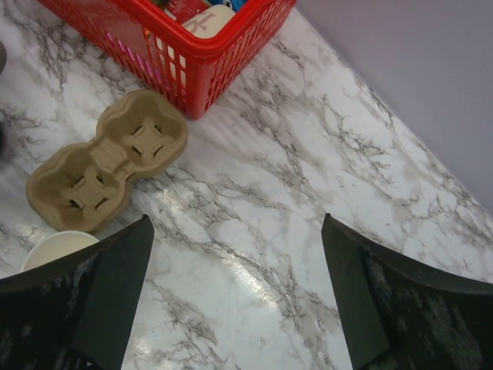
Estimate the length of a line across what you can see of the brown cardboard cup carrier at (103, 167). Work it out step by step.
Physical size ≈ 21.3 cm
Edge pixels: (45, 220), (172, 106)
Apparent size = √((172 − 45)² + (220 − 106)²) = 171 px
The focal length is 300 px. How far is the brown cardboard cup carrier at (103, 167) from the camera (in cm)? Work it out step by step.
Depth = focal length × physical size ÷ apparent size = 300 × 21.3 ÷ 171 = 37.4 cm
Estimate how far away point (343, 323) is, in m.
0.121
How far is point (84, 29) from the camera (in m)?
0.445
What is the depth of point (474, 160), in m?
0.512
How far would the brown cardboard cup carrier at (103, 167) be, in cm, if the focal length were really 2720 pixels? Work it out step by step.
Depth = focal length × physical size ÷ apparent size = 2720 × 21.3 ÷ 171 = 338.8 cm
